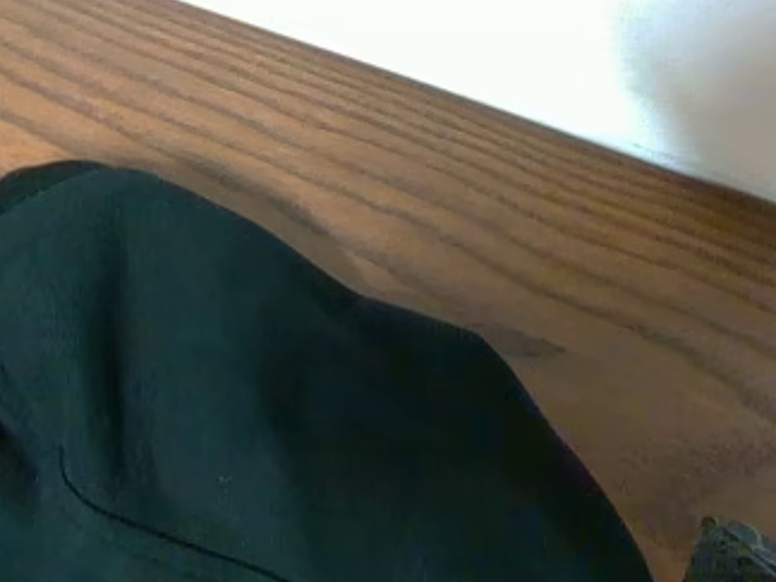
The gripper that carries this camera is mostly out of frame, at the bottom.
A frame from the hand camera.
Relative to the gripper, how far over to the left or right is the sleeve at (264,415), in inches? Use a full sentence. Laterally, the sleeve at (264,415) lies away from the gripper tips by 0.4 in left.
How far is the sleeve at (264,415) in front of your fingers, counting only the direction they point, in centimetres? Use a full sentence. The approach-axis offset between the TCP and the sleeve at (264,415) is 10.1 cm.
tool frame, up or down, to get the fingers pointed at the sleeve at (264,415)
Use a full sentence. In gripper coordinates, the vertical direction toward the sleeve at (264,415) is down.
